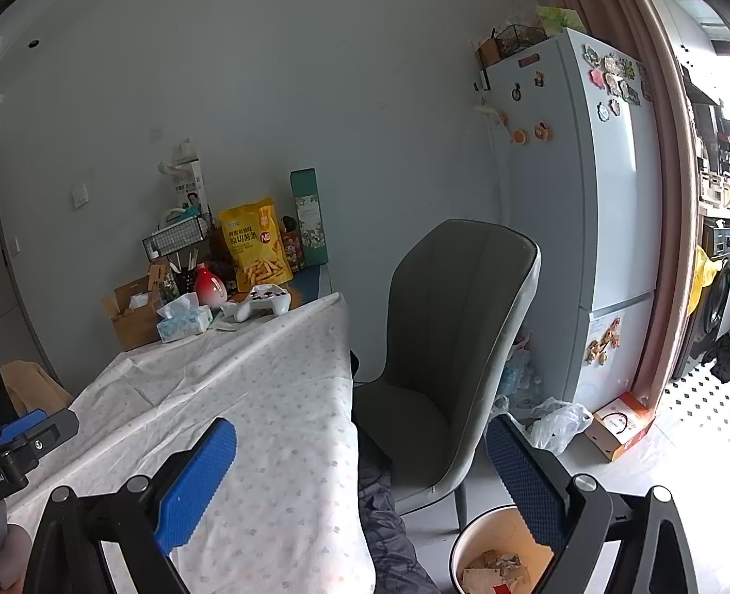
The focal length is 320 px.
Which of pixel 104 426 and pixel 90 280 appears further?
pixel 90 280

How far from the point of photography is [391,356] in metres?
0.889

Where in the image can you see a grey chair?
(453, 334)

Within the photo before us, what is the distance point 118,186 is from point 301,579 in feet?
4.752

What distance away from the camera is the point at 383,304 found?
1271mm

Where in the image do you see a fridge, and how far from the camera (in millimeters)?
[591,205], 689 millimeters

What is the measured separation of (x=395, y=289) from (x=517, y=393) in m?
0.636

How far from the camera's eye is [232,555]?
21.1cm

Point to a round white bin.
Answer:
(463, 582)

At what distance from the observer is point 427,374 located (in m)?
0.795

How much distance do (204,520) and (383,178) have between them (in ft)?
3.710

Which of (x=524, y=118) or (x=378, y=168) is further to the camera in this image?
(x=378, y=168)

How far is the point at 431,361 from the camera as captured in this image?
77.7 cm

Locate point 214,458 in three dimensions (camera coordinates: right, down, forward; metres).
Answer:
(-0.050, 0.053, 0.086)

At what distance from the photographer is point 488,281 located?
0.556 meters

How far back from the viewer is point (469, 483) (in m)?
0.927

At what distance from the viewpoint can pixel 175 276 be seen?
0.978m

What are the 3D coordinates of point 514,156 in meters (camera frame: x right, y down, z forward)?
(0.527, -0.510, 0.959)

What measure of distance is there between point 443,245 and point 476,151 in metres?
0.634

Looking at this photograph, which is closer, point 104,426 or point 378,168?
point 104,426
